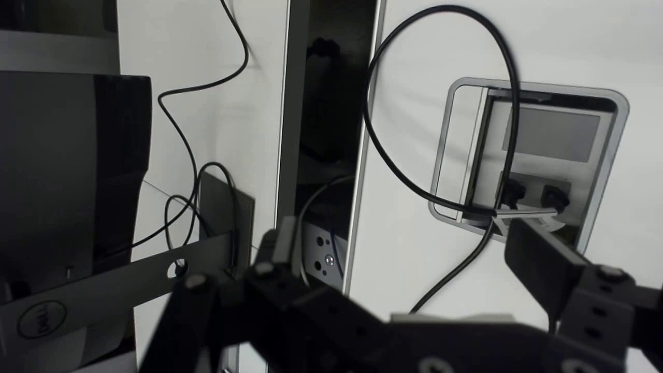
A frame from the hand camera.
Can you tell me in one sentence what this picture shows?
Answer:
A sideways view of white desks with a gap between them, black cables, a Dell monitor seen from behind, a recessed socket panel, and dark gripper parts along the bottom edge.
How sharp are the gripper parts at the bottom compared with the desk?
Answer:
Blurrier than the desk.
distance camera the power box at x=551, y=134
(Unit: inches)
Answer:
Roughly 14.6 in from the viewpoint.
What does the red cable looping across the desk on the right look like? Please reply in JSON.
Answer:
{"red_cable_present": false, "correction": "The cable looping across the desk on the right is black, not red."}
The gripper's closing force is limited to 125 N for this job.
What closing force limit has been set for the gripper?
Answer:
125 N
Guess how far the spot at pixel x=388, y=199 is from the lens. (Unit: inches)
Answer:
That's 20.0 in.
